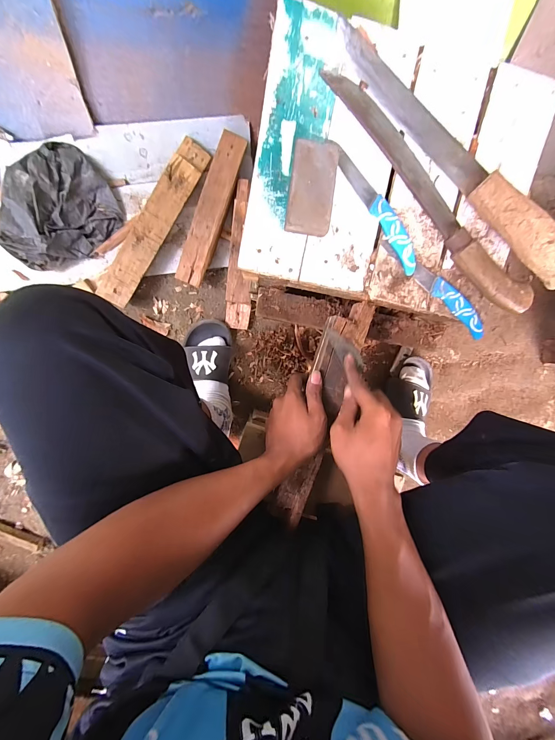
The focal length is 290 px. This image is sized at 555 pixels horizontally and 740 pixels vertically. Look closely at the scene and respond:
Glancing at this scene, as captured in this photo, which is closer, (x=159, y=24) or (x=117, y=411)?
(x=117, y=411)

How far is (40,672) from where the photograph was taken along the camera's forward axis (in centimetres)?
15.5

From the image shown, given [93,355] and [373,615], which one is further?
[373,615]

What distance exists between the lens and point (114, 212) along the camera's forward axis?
629 millimetres

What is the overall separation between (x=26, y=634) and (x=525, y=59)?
1014 mm

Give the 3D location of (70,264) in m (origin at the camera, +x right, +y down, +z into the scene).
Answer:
(-0.446, -0.227, 0.632)

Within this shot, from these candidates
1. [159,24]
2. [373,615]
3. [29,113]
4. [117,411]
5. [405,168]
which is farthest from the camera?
[29,113]

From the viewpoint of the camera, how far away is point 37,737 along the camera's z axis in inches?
5.52

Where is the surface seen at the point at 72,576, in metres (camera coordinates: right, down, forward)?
(-0.144, 0.145, 0.205)

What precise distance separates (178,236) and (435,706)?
794 millimetres

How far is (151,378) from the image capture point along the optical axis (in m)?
0.272

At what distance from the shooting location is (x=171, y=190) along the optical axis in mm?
587

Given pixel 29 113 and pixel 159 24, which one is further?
pixel 29 113

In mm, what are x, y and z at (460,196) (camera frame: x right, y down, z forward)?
(224, -212, 361)

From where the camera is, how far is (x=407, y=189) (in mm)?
352

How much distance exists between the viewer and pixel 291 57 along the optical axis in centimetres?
32.3

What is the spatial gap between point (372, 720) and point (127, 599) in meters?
0.234

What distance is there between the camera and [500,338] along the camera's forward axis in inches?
30.19

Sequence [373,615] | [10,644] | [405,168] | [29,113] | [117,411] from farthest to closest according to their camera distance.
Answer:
[29,113] > [405,168] > [373,615] > [117,411] > [10,644]

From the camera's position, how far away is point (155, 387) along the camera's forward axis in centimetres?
27.7

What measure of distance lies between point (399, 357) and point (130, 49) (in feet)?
2.579

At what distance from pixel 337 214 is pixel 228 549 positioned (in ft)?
1.395

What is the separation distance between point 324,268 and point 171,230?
0.443 meters
